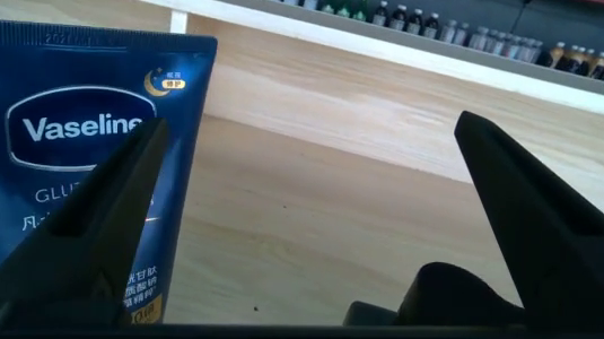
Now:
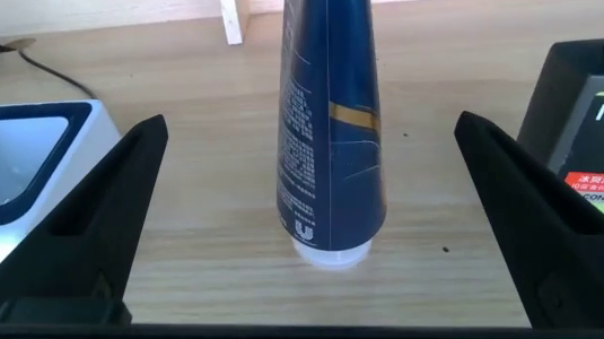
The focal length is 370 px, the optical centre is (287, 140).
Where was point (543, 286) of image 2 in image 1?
on the gripper
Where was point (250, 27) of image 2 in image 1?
hidden
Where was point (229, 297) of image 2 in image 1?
out of view
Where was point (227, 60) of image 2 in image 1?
hidden
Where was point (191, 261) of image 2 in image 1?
out of view
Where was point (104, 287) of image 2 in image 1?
on the gripper
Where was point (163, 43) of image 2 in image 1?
hidden
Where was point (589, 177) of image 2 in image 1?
out of view
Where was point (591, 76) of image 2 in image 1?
out of view
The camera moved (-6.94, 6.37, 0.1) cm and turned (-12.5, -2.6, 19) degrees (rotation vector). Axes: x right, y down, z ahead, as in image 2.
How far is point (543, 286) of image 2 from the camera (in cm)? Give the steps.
Same point in image 1: it moves with the camera, so can't triangulate
Estimated depth ≈ 8.0 cm
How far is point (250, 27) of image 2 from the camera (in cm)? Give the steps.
Same point in image 1: hidden, so can't triangulate
Estimated depth ≈ 45.9 cm
